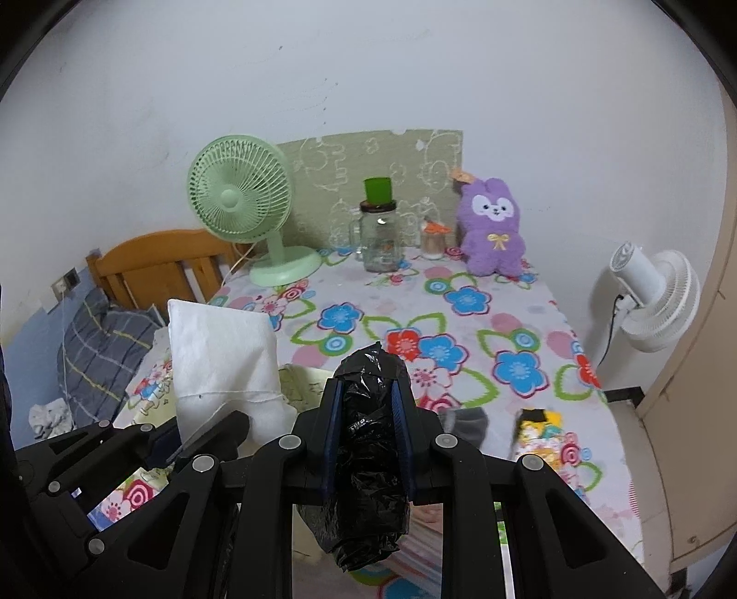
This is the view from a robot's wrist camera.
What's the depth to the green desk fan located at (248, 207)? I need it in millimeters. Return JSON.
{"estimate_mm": 440}
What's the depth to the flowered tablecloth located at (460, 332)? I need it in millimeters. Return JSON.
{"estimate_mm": 404}
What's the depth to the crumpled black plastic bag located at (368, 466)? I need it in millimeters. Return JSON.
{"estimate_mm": 100}
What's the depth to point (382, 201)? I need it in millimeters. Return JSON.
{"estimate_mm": 499}
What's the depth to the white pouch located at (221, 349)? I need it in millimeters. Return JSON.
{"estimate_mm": 130}
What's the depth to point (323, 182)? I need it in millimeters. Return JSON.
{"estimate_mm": 614}
